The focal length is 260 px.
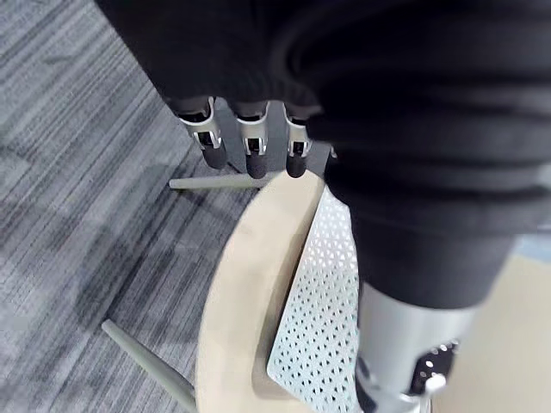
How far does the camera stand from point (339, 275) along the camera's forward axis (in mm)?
320

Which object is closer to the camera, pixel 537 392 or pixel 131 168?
pixel 537 392

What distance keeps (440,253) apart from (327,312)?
0.903 feet

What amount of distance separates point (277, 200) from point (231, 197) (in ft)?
1.553

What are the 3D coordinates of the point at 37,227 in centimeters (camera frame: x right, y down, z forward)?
(-45.2, 2.1, 47.6)

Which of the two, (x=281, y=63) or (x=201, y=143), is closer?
(x=281, y=63)

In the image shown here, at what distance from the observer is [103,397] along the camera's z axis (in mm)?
551

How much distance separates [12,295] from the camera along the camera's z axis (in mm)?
451

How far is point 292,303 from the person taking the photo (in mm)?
342

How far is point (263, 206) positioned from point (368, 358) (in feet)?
0.836

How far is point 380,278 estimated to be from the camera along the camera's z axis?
0.218 feet

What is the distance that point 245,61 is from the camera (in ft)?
0.219

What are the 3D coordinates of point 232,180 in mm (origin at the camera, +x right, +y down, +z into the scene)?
(-91, -64, 468)

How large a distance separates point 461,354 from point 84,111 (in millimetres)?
846

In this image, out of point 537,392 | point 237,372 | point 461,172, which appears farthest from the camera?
point 537,392

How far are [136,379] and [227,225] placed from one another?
42.6 centimetres

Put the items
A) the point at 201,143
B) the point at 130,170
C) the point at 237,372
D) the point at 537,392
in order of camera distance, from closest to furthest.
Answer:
the point at 201,143 → the point at 237,372 → the point at 537,392 → the point at 130,170

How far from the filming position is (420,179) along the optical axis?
0.050 meters

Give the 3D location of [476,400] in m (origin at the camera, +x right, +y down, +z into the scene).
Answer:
(0.313, 0.298, 0.418)

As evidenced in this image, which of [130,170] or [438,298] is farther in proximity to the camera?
[130,170]

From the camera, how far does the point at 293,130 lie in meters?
0.137

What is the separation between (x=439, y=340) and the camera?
0.217ft

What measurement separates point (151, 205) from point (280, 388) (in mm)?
490
